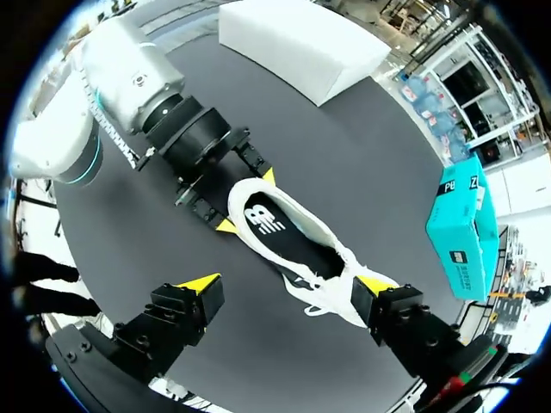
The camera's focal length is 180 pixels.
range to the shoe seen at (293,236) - 27 centimetres.
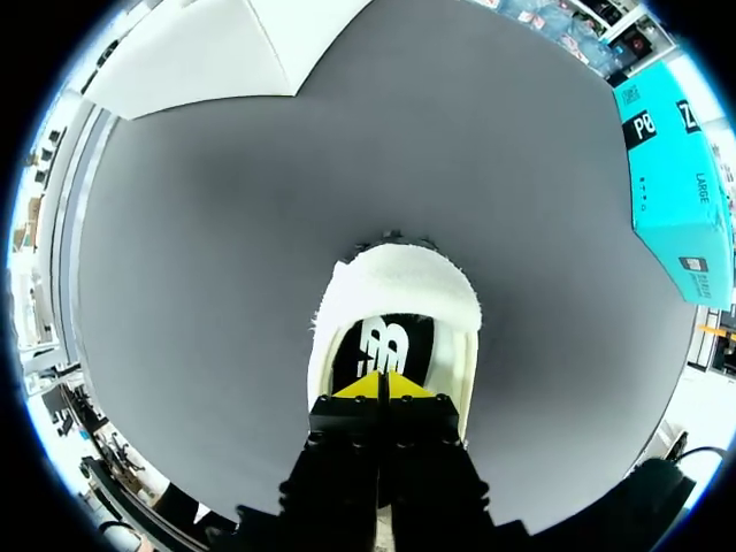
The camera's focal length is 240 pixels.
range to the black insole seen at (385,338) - 14 centimetres.
